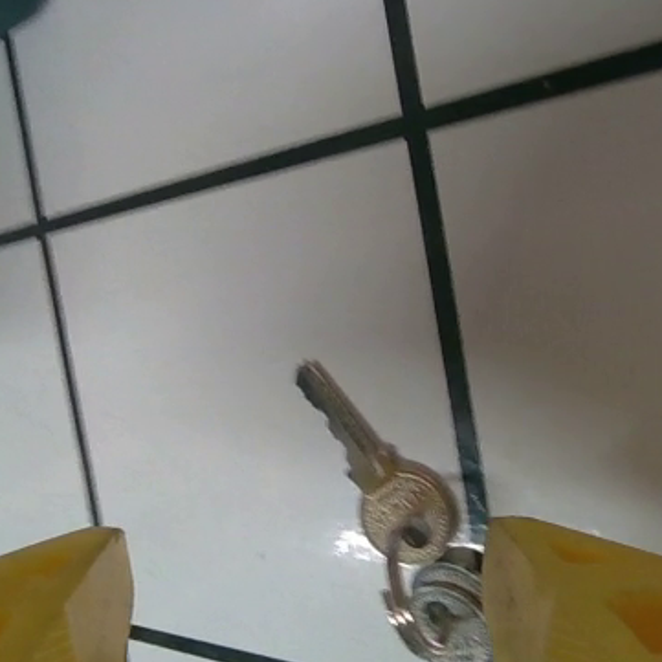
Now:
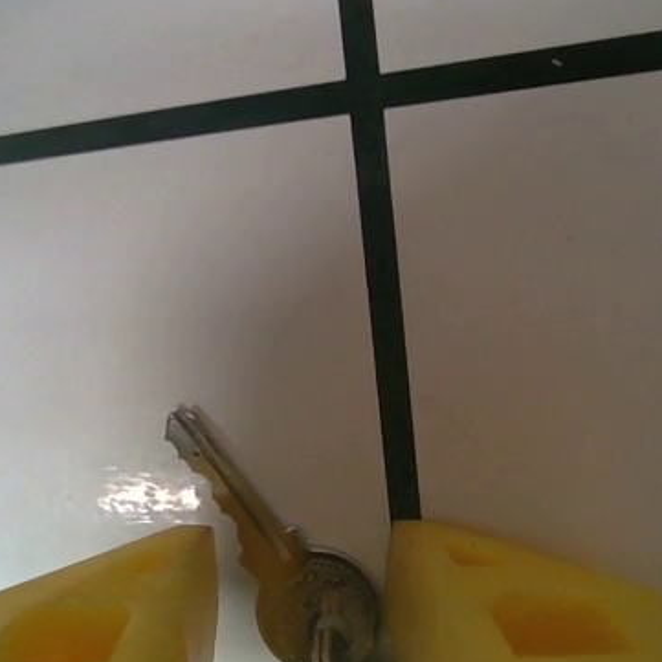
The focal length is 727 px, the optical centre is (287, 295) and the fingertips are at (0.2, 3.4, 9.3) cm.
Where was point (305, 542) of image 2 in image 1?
[396, 460]
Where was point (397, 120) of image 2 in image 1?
[437, 140]
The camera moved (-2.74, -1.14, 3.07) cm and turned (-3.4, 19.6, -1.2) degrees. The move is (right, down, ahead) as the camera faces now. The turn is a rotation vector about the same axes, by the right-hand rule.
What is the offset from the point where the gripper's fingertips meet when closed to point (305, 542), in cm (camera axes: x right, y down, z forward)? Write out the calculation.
In image 1: (396, 460)
Lens distortion: small
Corrected for the turn = (396, 460) rotated by (3.4, -19.6, 1.2) degrees = (142, 416)
Disparity in x = 142 − 305 = -163 px
Pixels from centre = 142 − 287 = -145 px
Depth = (focal length × move right − pixels from centre × move ahead) / disparity = (727 × (-2.74) − (-145) × 3.07) / (-163) = (-1991.98 − (-445.15)) / (-163) = -1546.83 / (-163) = 9.5 cm
Right of the camera = (x − centre x) × depth / focal length = (305 − 287) × 9.5 / 727 = 0.2 cm
Down from the camera = (y − centre y) × depth / focal length = (542 − 295) × 9.5 / 727 = 3.2 cm
From the fingertips = (right, down, depth) − fingertips = (0.2, 3.2, 9.5) − (0.2, 3.4, 9.3) = (0.0, -0.2, 0.2) cm
Between the fingers? yes
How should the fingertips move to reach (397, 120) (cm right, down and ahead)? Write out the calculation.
In image 1: (437, 140)
Lens distortion: small
Corrected for the turn = (437, 140) rotated by (3.4, -19.6, 1.2) degrees = (190, 97)
Disparity in x = 190 − 397 = -207 px
Pixels from centre = 190 − 287 = -97 px
Depth = (focal length × move right − pixels from centre × move ahead) / disparity = (727 × (-2.74) − (-97) × 3.07) / (-207) = (-1991.98 − (-297.79)) / (-207) = -1694.19 / (-207) = 8.2 cm
Right of the camera = (x − centre x) × depth / focal length = (397 − 287) × 8.2 / 727 = 1.2 cm
Down from the camera = (y − centre y) × depth / focal length = (120 − 295) × 8.2 / 727 = -2.0 cm
From the fingertips = (right, down, depth) − fingertips = (1.2, -2.0, 8.2) − (0.2, 3.4, 9.3) = (1.0, -5.4, -1.1) cm
Between the fingers? no
